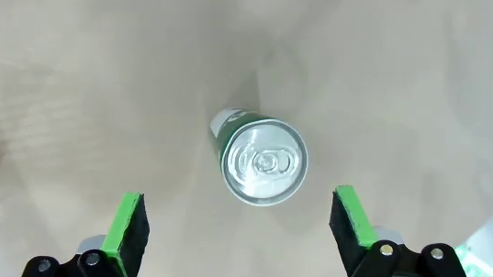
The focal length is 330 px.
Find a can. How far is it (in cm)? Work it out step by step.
Pixel: (263, 155)
Edge pixels: (219, 164), (303, 144)
Apparent size = sqrt((303 - 219)^2 + (164 - 144)^2) = 86 px
True size ≈ 5.1 cm
Distance = focal length * true size / apparent size = 330 * 5.1 / 86 = 19.6 cm
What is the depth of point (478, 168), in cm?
36.6
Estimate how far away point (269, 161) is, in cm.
19.1
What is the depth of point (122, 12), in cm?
30.6
